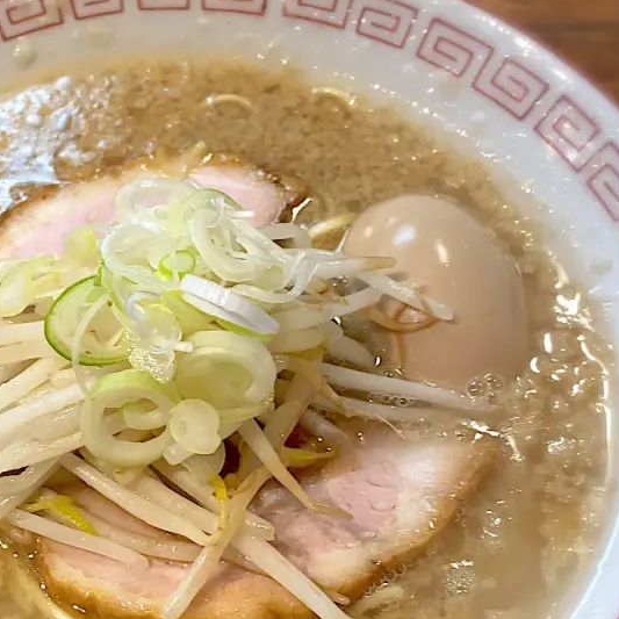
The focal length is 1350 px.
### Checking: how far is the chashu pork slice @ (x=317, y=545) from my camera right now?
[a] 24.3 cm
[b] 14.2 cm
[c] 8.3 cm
[a]

